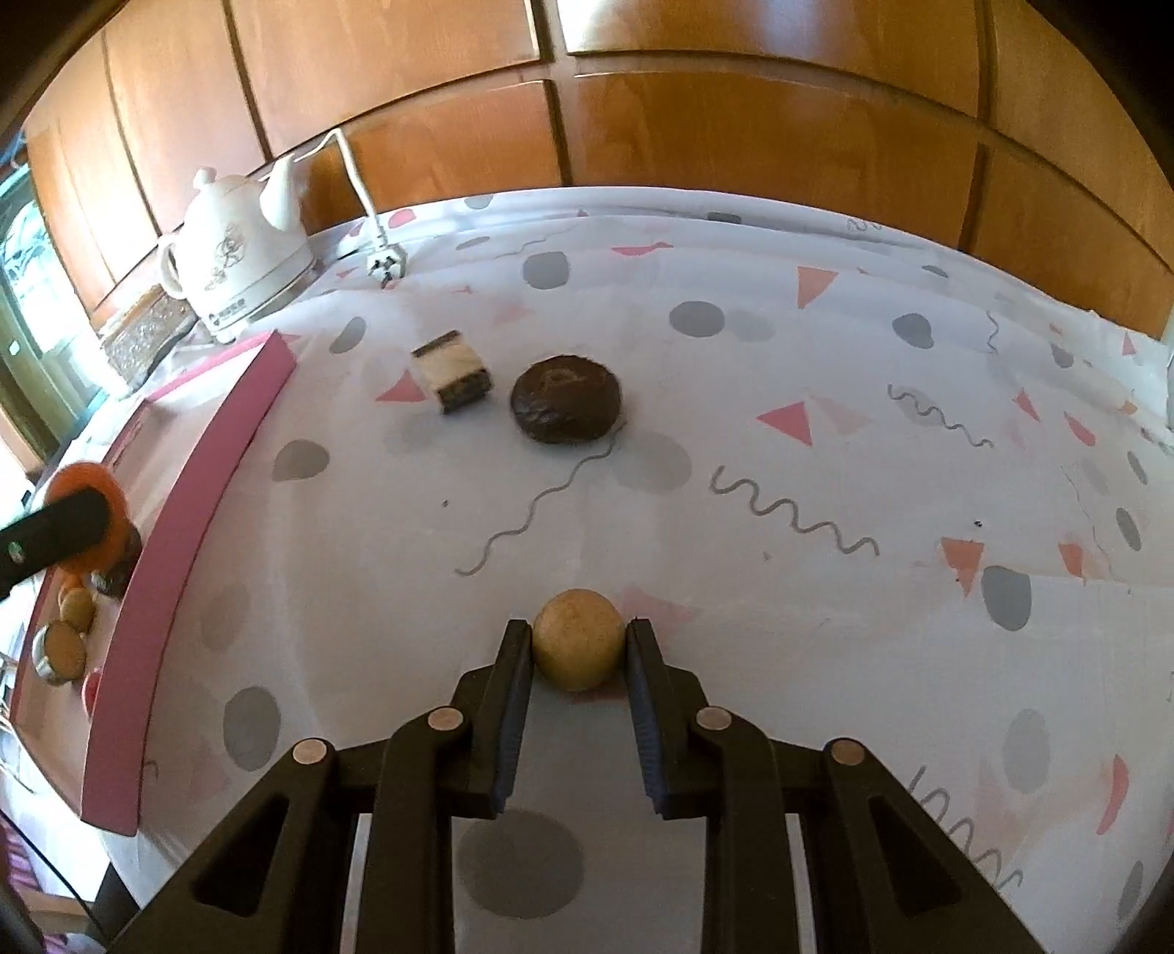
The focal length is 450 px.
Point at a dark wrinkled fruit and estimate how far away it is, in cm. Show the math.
Location: (564, 398)
Opposite edges: (511, 399), (621, 399)
Span in pixels = 621 - 511 = 110 px
True span ≈ 4.2 cm
Depth = focal length * true span / span in pixels = 450 * 4.2 / 110 = 17.2 cm
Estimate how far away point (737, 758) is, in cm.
6.6
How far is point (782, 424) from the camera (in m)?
0.173
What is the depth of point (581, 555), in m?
0.145
